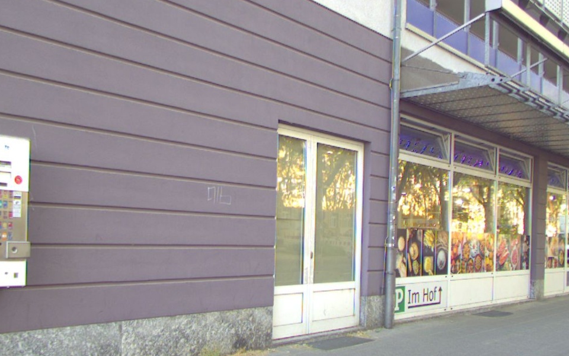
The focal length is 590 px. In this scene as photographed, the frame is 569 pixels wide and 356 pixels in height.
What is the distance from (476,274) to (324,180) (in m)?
4.79

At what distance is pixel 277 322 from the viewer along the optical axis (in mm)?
6707

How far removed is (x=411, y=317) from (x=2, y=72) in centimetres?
665

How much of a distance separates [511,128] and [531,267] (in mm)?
3303

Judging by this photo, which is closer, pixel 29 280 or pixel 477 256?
pixel 29 280

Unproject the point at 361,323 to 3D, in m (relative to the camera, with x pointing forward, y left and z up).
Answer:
(7.95, -1.02, -1.88)

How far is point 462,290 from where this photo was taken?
1051 centimetres

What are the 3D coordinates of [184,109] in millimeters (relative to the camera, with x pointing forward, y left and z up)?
(5595, 956, 624)

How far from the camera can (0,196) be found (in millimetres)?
3881

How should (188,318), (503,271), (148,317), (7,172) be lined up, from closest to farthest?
(7,172)
(148,317)
(188,318)
(503,271)

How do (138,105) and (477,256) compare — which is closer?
(138,105)

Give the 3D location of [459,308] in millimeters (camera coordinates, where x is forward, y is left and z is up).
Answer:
(10193, -2899, -2124)

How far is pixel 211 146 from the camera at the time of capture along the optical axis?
230 inches

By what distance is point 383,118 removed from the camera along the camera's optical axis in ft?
27.6

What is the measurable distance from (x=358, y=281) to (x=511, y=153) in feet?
21.5

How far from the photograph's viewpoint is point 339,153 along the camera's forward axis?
7.91 metres

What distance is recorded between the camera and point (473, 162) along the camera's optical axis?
13.2 m

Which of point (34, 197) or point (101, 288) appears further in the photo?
point (101, 288)

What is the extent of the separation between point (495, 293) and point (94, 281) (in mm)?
8965

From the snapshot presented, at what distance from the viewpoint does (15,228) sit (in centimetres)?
393

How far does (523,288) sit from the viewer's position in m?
12.8

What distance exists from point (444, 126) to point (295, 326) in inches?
196

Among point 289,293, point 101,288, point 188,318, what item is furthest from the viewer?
point 289,293
